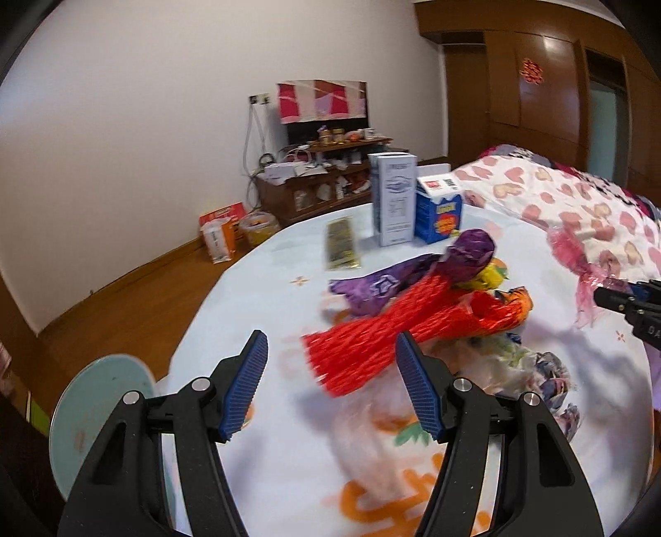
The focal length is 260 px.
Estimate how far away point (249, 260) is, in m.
0.361
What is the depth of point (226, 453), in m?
0.137
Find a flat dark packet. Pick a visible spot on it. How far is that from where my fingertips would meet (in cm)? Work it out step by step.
Where the fingertips would meet: pixel (330, 338), depth ≈ 13.1 cm
Flat dark packet: pixel (342, 245), depth ≈ 35.5 cm
Forward = object depth - fingertip depth = 35.5 - 13.1 = 22.4 cm
Right of the fingertips ≈ 1.6 cm
Down from the fingertips ≈ -7.2 cm
Straight-line distance = √(forward² + right² + down²) = √(22.4² + 1.6² + (-7.2)²) = 23.6 cm
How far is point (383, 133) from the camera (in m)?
2.661
